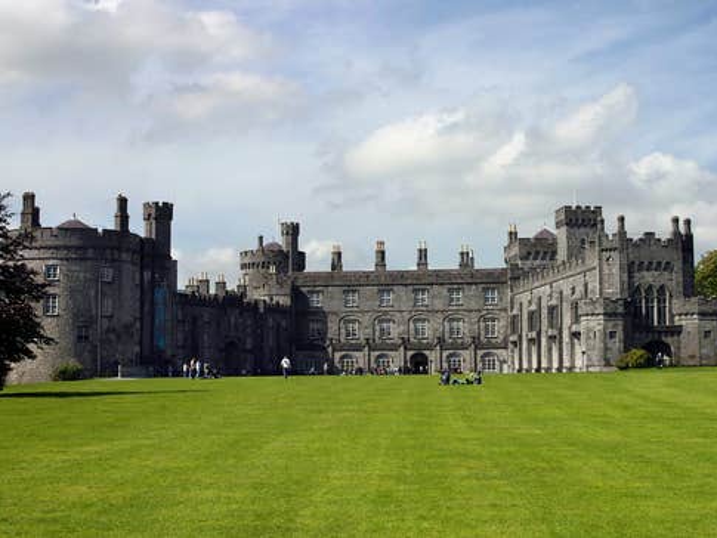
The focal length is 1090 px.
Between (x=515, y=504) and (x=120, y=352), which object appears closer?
(x=515, y=504)

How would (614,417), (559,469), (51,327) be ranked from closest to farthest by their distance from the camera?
1. (559,469)
2. (614,417)
3. (51,327)

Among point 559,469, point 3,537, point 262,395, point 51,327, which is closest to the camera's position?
point 3,537

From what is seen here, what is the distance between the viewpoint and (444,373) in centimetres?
4934

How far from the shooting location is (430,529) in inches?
505

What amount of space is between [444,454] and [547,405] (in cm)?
1277

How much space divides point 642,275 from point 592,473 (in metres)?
61.7

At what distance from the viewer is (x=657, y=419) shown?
26.8 metres

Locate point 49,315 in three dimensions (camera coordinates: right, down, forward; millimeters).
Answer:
(-20605, 3108, 73228)

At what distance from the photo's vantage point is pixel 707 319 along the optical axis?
245ft

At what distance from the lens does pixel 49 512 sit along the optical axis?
1404 centimetres

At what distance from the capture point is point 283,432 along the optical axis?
23812mm

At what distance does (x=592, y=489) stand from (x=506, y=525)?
9.40 feet

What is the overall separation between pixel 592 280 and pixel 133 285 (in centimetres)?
3278

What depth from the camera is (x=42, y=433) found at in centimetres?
2344

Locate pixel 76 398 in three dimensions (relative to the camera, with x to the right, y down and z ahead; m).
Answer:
(-9.76, 4.47, 37.91)

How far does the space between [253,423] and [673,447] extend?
1025cm

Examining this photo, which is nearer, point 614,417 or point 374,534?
point 374,534

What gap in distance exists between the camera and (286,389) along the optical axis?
43.4 m

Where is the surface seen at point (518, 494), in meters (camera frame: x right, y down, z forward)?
(2.22, 3.14, 15.08)

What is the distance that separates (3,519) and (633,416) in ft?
59.9

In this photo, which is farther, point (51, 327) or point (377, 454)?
point (51, 327)

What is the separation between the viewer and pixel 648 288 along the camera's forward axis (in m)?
76.3
